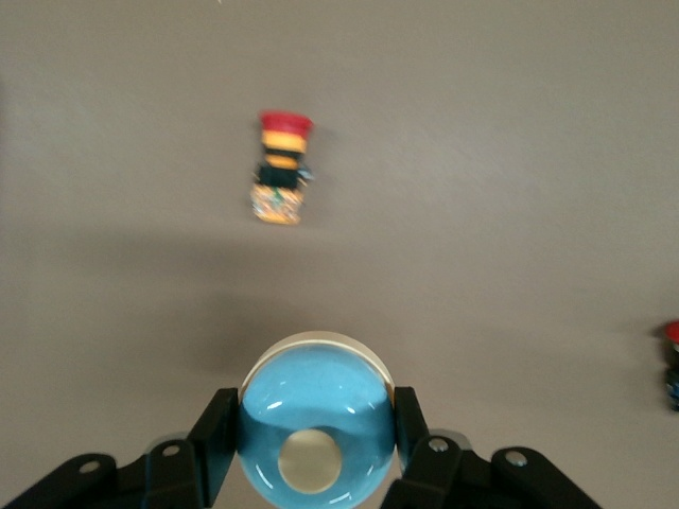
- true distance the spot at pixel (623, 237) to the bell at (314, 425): 31.4cm
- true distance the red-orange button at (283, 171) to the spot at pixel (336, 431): 20.4cm
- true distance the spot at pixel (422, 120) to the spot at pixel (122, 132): 23.1cm
